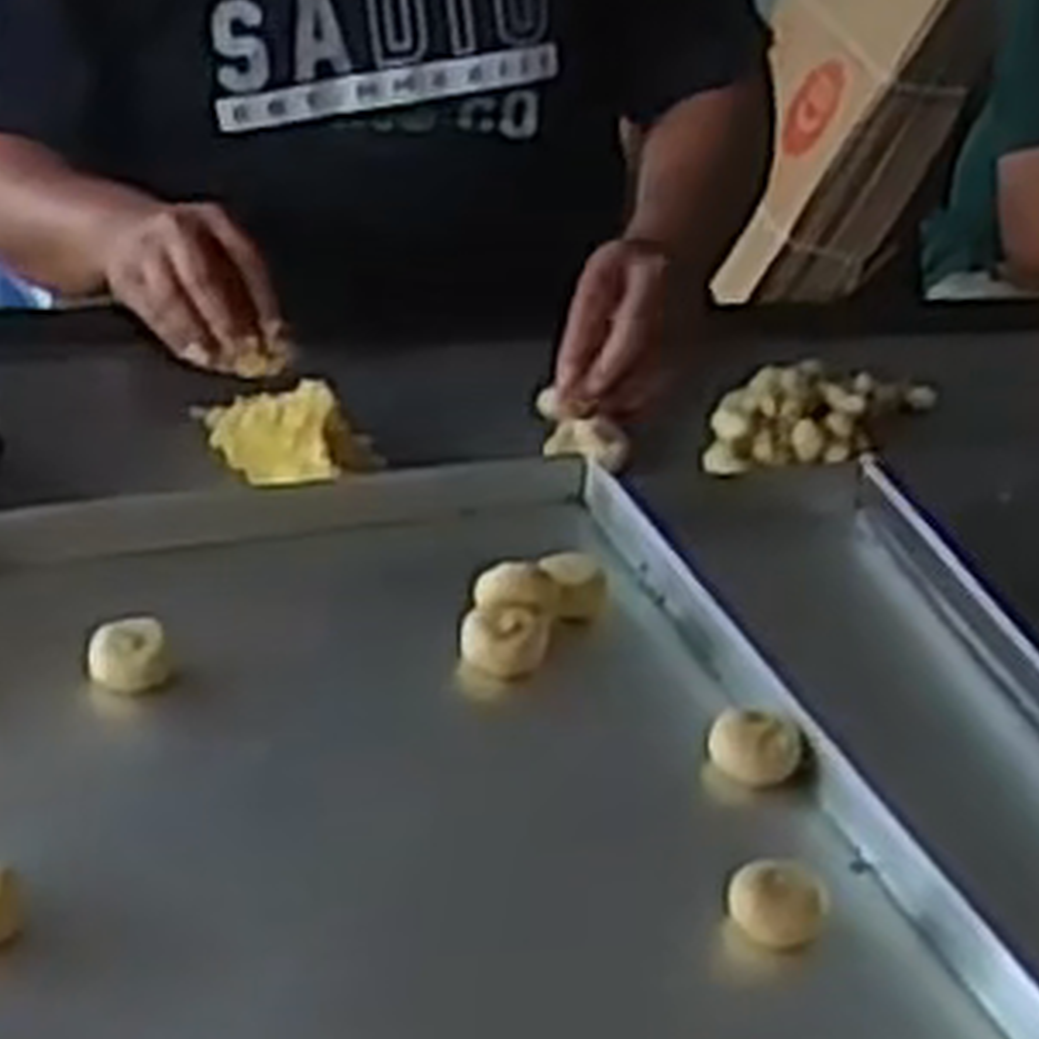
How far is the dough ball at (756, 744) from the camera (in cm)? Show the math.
Endpoints: (706, 748), (806, 748)
Actual span ≈ 4.6 cm
Span in pixels = 806 - 706 = 100 px
Focal length ≈ 2040 px
Distance = focal length × actual span / span in pixels = 2040 × 4.6 / 100 = 93.8 cm
